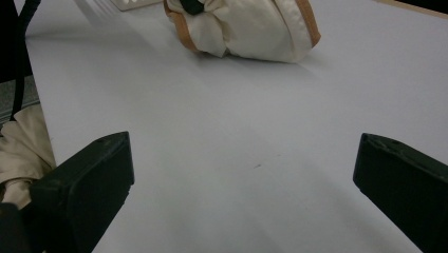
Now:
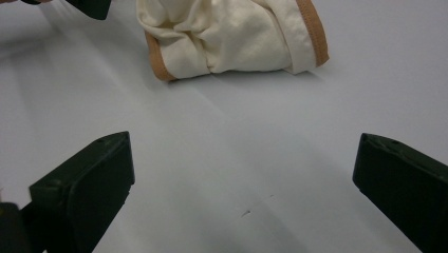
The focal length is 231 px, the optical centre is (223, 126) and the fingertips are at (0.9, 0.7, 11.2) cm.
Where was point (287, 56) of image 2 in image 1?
[287, 34]
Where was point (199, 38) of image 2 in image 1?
[215, 15]
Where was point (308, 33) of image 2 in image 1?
[300, 13]
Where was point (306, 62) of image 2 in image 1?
[303, 39]
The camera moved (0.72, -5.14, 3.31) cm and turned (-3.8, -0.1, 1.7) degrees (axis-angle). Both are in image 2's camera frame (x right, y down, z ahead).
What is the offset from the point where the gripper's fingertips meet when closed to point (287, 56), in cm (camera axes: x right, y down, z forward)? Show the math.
Same point in image 1: (287, 34)
Lens distortion: small
Corrected for the turn = (287, 34) rotated by (3.8, 0.1, -1.7) degrees = (286, 14)
Shift in y = 14 - 56 = -42 px
Pixels from centre = 14 - 126 = -112 px
Depth = (focal length · move down - pixels from centre · move ahead) / shift = (231 · (-5.14) - (-112) · 3.31) / (-42) = (-1187.34 - (-370.72)) / (-42) = -816.62 / (-42) = 19.4 cm
Right of the camera = (x - centre x) · depth / focal length = (287 - 223) · 19.4 / 231 = 5.4 cm
Down from the camera = (y - centre y) · depth / focal length = (56 - 126) · 19.4 / 231 = -5.9 cm
Offset = (right, down, depth) - fingertips = (5.4, -5.9, 19.4) - (0.9, 0.7, 11.2) = (4.5, -6.6, 8.2) cm
Between the fingers? no
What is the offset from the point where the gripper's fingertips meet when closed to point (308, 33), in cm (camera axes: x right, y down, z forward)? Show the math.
Same point in image 1: (300, 13)
Lens distortion: small
Corrected for the turn = (300, 13) rotated by (3.8, 0.1, -1.7) degrees = (300, -9)
Shift in y = -9 - 33 = -42 px
Pixels from centre = -9 - 126 = -135 px
Depth = (focal length · move down - pixels from centre · move ahead) / shift = (231 · (-5.14) - (-135) · 3.31) / (-42) = (-1187.34 - (-446.85)) / (-42) = -740.49 / (-42) = 17.6 cm
Right of the camera = (x - centre x) · depth / focal length = (308 - 223) · 17.6 / 231 = 6.5 cm
Down from the camera = (y - centre y) · depth / focal length = (33 - 126) · 17.6 / 231 = -7.1 cm
Offset = (right, down, depth) - fingertips = (6.5, -7.1, 17.6) - (0.9, 0.7, 11.2) = (5.6, -7.8, 6.4) cm
Between the fingers? no
